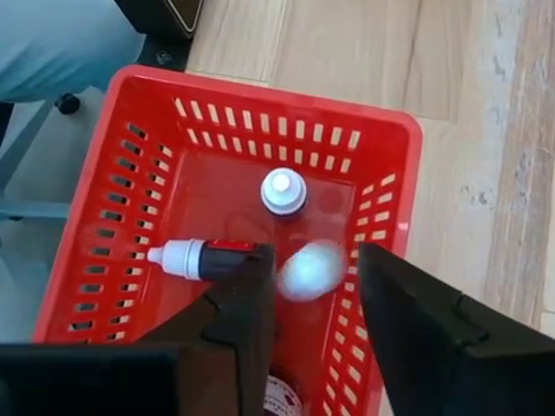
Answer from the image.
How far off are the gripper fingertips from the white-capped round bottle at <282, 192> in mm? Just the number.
52
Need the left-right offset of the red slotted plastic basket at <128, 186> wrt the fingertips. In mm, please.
left by 71
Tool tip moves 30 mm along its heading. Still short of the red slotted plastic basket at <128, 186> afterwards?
yep
